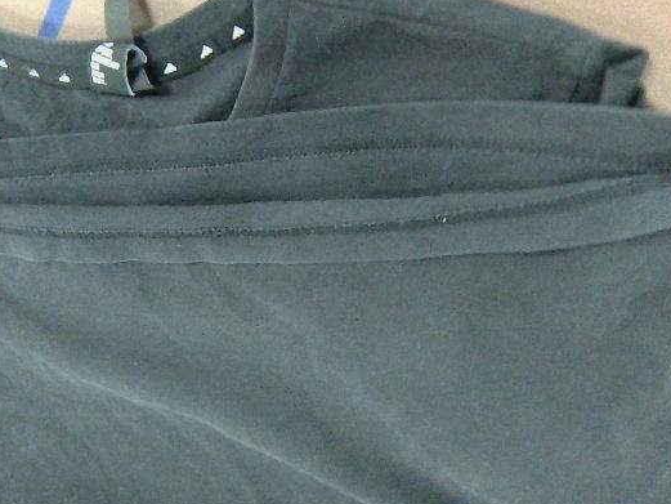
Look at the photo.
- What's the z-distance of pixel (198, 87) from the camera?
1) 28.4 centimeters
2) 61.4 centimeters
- 1
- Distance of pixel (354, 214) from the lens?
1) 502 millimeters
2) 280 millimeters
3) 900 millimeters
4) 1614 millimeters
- 2
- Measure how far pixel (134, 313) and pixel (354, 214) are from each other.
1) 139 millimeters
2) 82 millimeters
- 1
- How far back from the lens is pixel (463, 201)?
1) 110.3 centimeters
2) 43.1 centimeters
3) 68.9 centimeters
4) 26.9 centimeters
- 4
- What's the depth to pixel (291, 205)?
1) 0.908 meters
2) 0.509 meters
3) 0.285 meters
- 3
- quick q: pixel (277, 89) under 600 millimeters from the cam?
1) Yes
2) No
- 1
